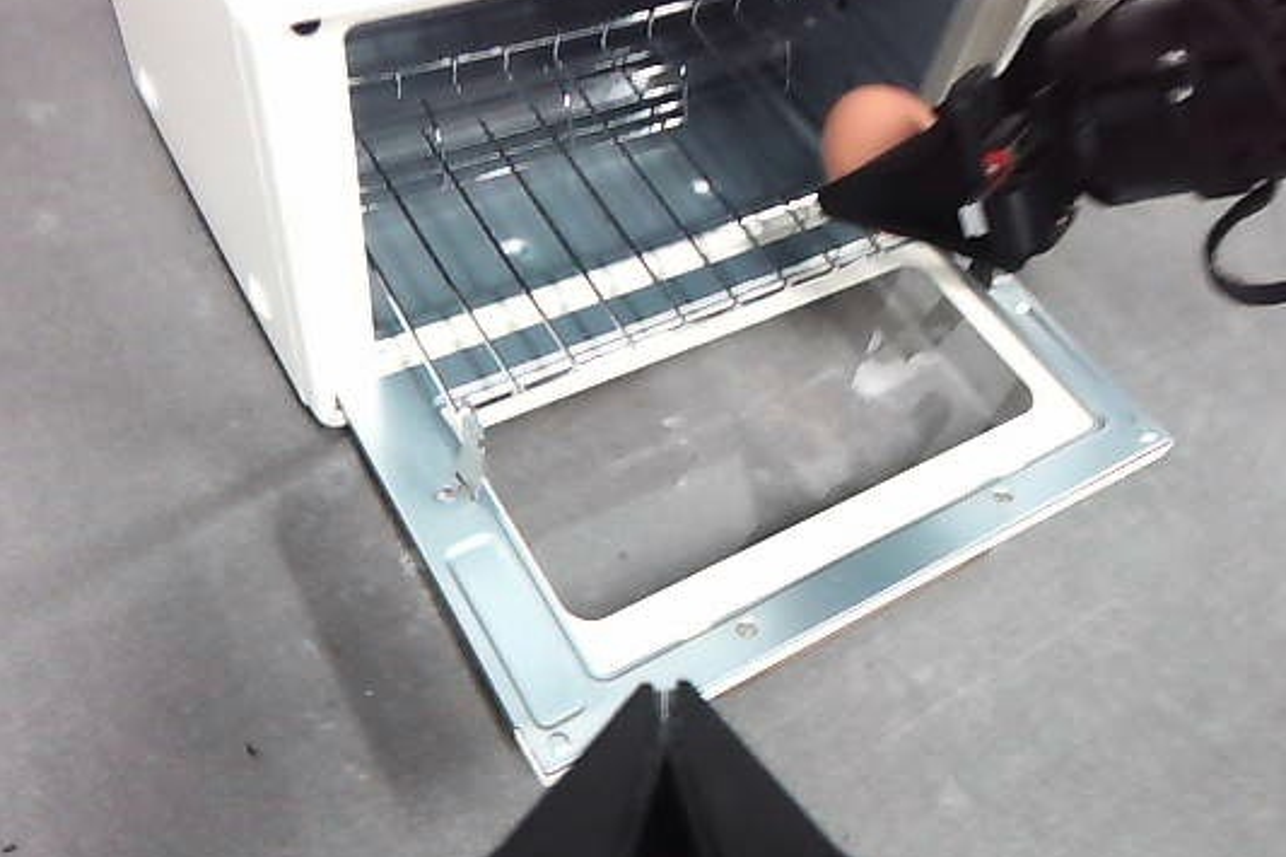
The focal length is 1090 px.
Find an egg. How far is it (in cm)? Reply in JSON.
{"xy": [872, 119], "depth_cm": 43.5}
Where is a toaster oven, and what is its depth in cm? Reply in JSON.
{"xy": [490, 121], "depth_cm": 52.6}
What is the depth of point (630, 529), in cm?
43.9
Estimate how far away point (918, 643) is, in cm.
43.1
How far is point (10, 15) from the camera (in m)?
0.550
